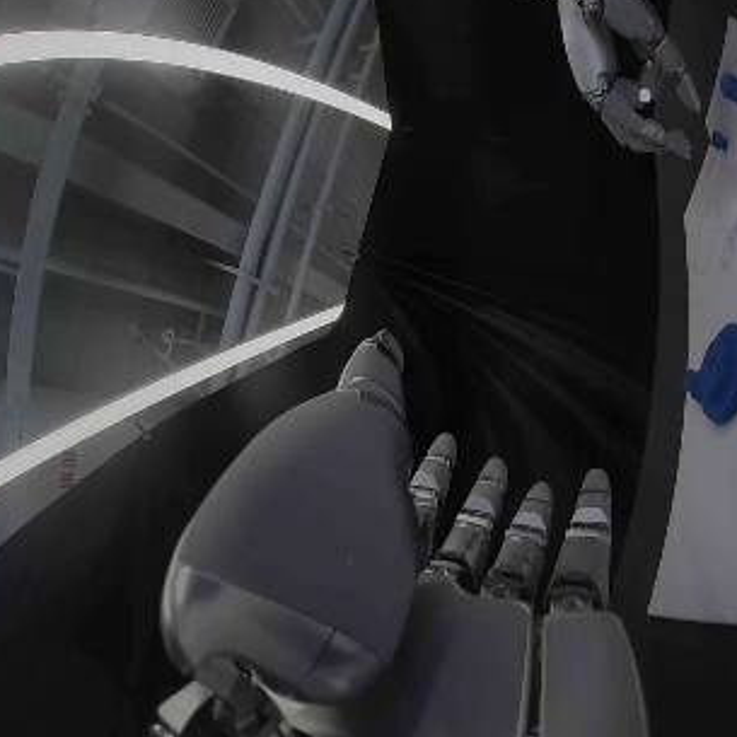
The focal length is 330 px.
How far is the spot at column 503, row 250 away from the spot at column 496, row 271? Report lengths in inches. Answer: Roughly 3.0 inches in a straight line.
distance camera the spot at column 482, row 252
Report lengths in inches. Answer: 50.8 inches.
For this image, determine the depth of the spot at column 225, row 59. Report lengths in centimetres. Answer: Close to 109.0 centimetres.
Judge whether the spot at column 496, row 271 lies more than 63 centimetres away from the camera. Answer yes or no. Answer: Yes.
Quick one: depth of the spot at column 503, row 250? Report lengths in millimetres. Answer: I'd say 1234 millimetres.
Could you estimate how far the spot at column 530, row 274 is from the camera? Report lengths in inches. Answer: Roughly 45.9 inches from the viewpoint.
